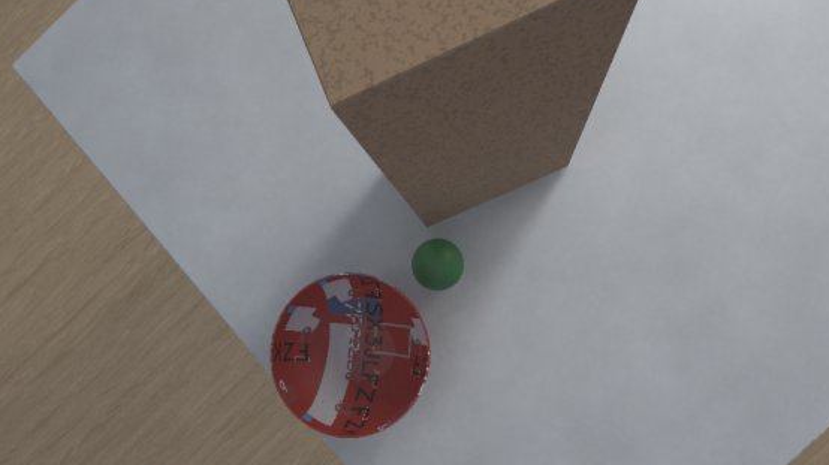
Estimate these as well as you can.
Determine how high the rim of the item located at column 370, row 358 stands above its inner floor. About 0.051 meters
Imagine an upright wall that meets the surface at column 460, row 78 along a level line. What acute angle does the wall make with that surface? About 0°
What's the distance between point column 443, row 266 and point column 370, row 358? About 0.099 meters
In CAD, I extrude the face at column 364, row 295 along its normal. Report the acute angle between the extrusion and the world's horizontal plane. About 40°
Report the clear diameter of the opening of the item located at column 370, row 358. About 0.112 meters
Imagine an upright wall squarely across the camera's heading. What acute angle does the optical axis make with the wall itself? About 13°
